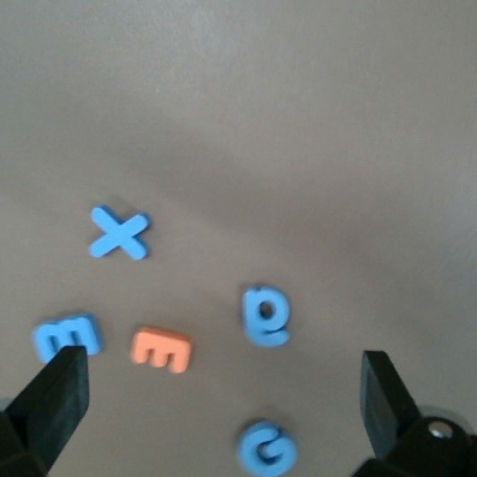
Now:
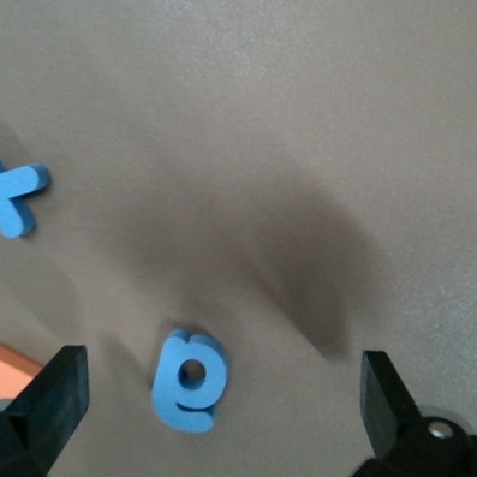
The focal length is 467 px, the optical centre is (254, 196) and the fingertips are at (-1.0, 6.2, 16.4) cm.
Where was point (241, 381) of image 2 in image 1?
[299, 306]
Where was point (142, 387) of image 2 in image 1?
[239, 328]
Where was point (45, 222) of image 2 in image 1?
[155, 245]
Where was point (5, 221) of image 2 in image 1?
[133, 251]
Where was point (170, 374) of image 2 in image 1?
[252, 314]
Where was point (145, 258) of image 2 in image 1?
[221, 251]
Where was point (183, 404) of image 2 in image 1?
[266, 329]
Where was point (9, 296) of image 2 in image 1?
[145, 295]
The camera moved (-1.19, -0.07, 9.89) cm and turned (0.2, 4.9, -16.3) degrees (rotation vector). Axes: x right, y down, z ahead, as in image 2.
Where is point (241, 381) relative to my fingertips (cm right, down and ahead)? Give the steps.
Same point in image 1: (299, 306)
Lens distortion: small
Corrected for the turn = (299, 306) rotated by (-0.2, -4.9, 16.3) degrees = (227, 310)
Disparity in y = 310 − 381 = -71 px
Pixels from centre = 310 − 196 = 114 px
Depth = (focal length × move down − pixels from centre × move ahead) / disparity = (467 × (-0.07) − 114 × 9.89) / (-71) = (-32.69 − 1127.46) / (-71) = -1160.15 / (-71) = 16.3 cm
Right of the camera = (x − centre x) × depth / focal length = (241 − 254) × 16.3 / 467 = -0.5 cm
Down from the camera = (y − centre y) × depth / focal length = (381 − 196) × 16.3 / 467 = 6.5 cm
From the fingertips = (right, down, depth) − fingertips = (-0.5, 6.5, 16.3) − (-1.0, 6.2, 16.4) = (0.5, 0.3, -0.1) cm
Between the fingers? yes
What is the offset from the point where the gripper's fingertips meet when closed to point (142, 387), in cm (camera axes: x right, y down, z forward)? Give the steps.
Same point in image 1: (239, 328)
Lens distortion: small
Corrected for the turn = (239, 328) rotated by (-0.2, -4.9, 16.3) degrees = (162, 316)
Disparity in y = 316 − 387 = -71 px
Pixels from centre = 316 − 196 = 120 px
Depth = (focal length × move down − pixels from centre × move ahead) / disparity = (467 × (-0.07) − 120 × 9.89) / (-71) = (-32.69 − 1186.8) / (-71) = -1219.49 / (-71) = 17.2 cm
Right of the camera = (x − centre x) × depth / focal length = (142 − 254) × 17.2 / 467 = -4.1 cm
Down from the camera = (y − centre y) × depth / focal length = (387 − 196) × 17.2 / 467 = 7.0 cm
From the fingertips = (right, down, depth) − fingertips = (-4.1, 7.0, 17.2) − (-1.0, 6.2, 16.4) = (-3.1, 0.8, 0.8) cm
Between the fingers? maybe
